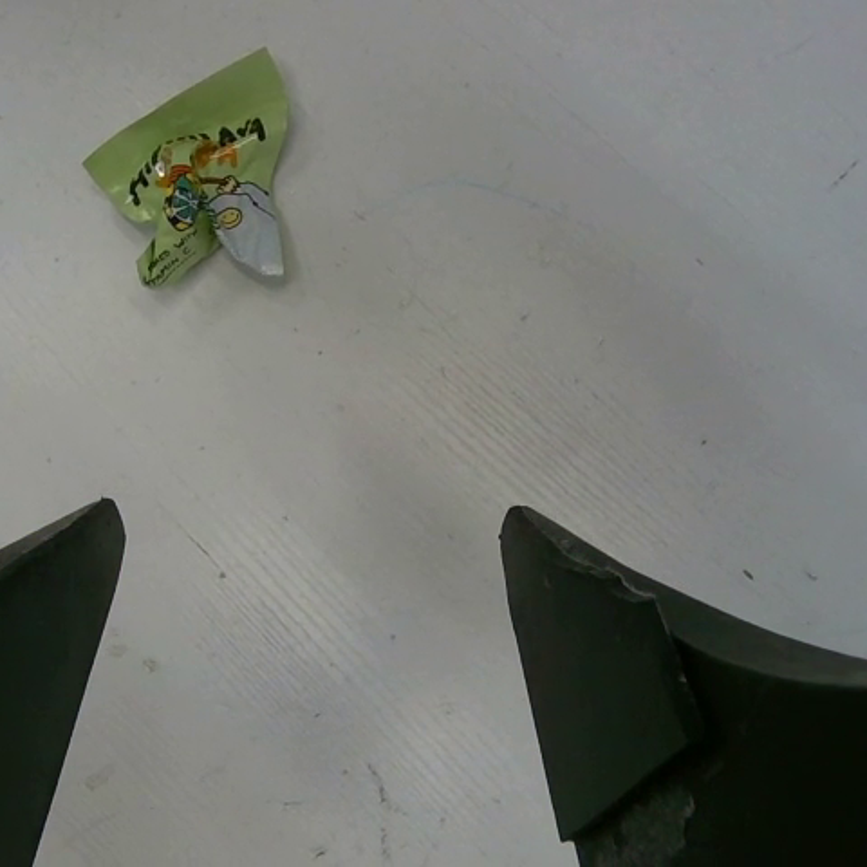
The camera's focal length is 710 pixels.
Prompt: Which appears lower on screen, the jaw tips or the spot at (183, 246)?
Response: the jaw tips

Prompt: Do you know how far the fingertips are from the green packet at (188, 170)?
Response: 171 mm

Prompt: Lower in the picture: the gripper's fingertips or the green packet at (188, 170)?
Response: the gripper's fingertips

